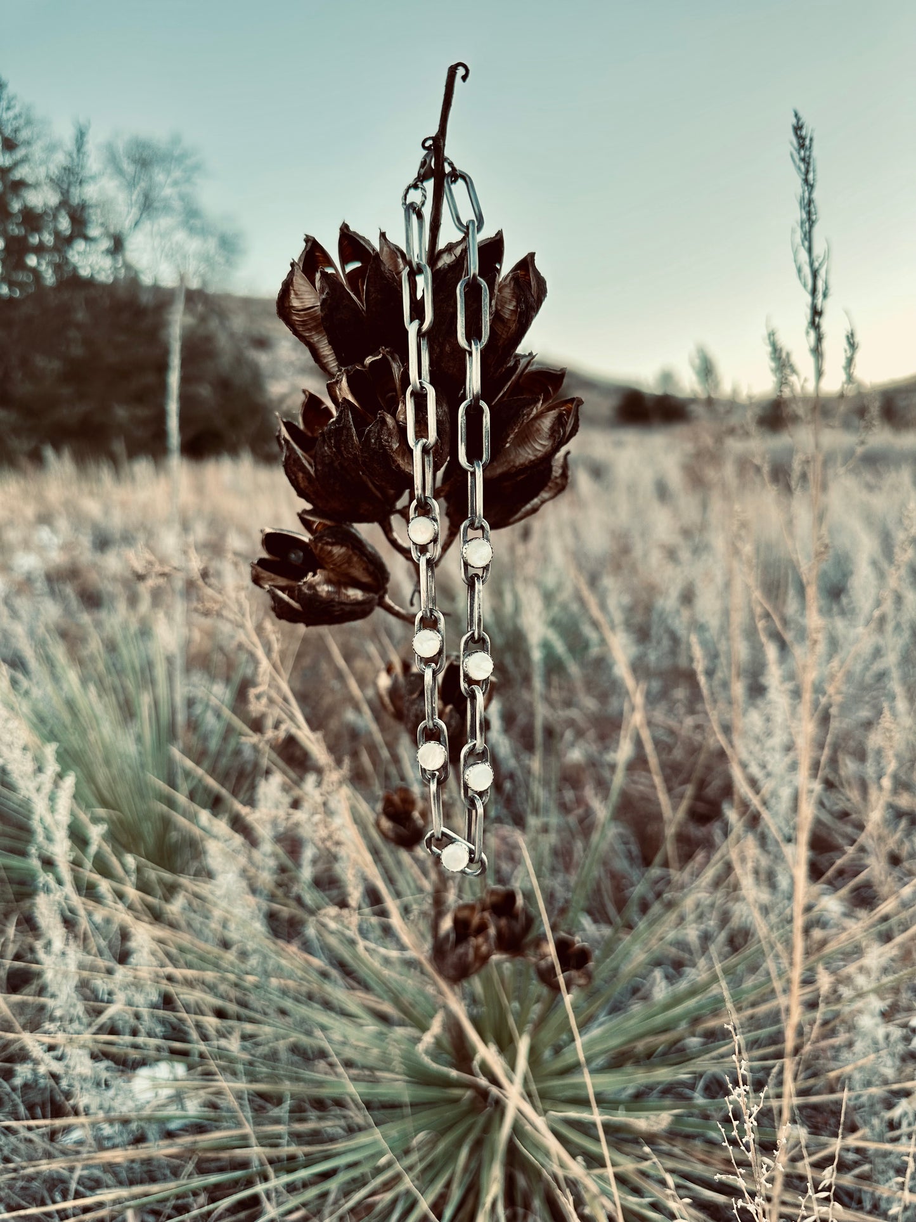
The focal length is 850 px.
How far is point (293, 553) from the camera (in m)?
0.340
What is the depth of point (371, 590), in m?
0.344
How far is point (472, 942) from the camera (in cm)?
39.4
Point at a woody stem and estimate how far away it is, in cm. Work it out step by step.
Location: (441, 158)
Endpoints: (429, 263), (453, 65)
Span in the image = √((453 - 429)² + (263 - 65)²) = 199 px
Physical span ≈ 6.4 cm
Distance from the camera = focal length × physical span / span in the image = 850 × 6.4 / 199 = 27.3 cm
